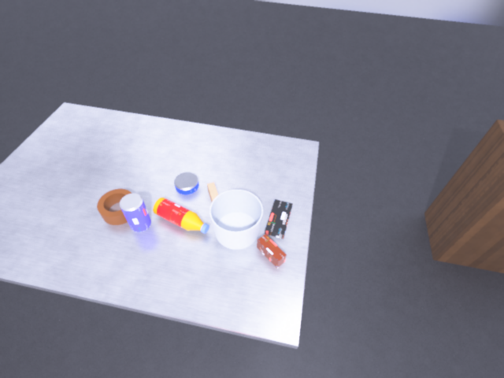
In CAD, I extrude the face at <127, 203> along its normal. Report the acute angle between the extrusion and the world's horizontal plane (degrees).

90

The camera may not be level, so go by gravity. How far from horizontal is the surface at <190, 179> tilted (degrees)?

0

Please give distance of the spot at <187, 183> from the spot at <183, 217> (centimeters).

16.0

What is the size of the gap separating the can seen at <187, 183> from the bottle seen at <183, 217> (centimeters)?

5.8

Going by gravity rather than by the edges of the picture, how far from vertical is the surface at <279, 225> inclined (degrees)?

90

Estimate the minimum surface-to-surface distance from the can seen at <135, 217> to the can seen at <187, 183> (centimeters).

13.2

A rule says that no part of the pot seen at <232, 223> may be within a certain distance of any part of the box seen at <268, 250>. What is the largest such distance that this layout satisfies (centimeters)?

1.5

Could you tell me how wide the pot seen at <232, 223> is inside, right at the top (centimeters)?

15.2

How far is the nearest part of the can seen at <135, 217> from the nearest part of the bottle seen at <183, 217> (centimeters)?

1.5

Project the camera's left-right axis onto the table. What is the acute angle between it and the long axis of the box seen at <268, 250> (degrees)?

49

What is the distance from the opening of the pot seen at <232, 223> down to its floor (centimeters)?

10.7

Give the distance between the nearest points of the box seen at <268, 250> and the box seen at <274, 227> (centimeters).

2.6

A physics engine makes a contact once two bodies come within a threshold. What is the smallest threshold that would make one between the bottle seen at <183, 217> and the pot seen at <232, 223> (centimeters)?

1.2

